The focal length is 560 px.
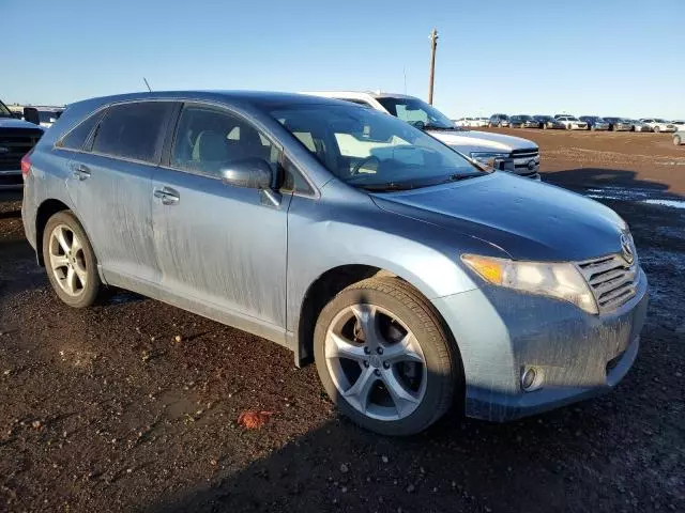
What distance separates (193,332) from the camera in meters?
4.12

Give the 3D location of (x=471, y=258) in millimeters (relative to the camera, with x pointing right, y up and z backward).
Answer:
(574, -7, -2479)

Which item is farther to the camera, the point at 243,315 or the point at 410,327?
the point at 243,315

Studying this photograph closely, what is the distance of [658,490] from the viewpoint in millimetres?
2477

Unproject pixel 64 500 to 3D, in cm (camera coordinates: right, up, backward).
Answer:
(-119, -105, -238)

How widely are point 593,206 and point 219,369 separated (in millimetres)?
2534

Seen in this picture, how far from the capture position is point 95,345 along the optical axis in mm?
3906

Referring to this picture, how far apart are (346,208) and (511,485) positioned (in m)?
1.52

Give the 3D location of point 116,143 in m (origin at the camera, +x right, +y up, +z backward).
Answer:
(-1.66, 0.83, -4.07)

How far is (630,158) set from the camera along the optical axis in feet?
71.4

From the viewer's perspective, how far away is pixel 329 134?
3.61 metres

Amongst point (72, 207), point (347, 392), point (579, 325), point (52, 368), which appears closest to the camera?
point (579, 325)

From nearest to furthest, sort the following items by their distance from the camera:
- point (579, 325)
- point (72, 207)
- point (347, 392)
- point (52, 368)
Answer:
point (579, 325), point (347, 392), point (52, 368), point (72, 207)

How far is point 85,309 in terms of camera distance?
4551 millimetres

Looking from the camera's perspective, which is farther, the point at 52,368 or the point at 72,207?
the point at 72,207

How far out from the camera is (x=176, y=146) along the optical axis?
370 centimetres

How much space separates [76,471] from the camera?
8.41ft

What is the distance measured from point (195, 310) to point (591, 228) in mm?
2411

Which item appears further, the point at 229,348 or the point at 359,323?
the point at 229,348

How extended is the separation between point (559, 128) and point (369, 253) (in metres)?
61.4

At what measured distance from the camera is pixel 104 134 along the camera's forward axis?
165 inches

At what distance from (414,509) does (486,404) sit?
56 centimetres

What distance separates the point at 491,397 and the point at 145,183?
8.42ft
